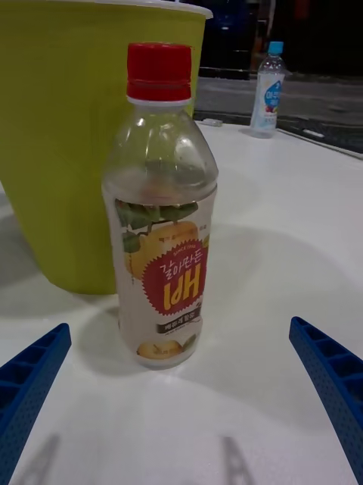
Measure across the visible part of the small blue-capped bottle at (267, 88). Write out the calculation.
True size ≈ 5.6 cm
Edges: (257, 86), (280, 92)
Apparent size = √((280 − 257)² + (92 − 86)²) = 24 px
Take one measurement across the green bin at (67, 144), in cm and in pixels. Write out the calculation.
True size ≈ 22.4 cm
Edges: (95, 294), (105, 3)
Apparent size = √((105 − 95)² + (294 − 3)²) = 291 px
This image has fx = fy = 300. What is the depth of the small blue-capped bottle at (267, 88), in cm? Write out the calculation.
Depth = focal length × true size ÷ apparent size = 300 × 5.6 ÷ 24 = 70.0 cm
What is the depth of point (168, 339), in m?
0.209
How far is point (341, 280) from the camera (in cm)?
31.6
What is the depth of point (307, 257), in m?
0.349
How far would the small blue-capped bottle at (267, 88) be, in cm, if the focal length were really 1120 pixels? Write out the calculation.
Depth = focal length × true size ÷ apparent size = 1120 × 5.6 ÷ 24 = 261.3 cm
